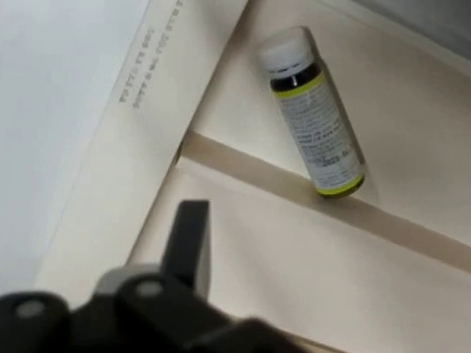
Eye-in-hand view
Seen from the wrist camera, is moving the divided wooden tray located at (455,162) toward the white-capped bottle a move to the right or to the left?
left
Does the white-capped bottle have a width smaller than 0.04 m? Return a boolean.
true
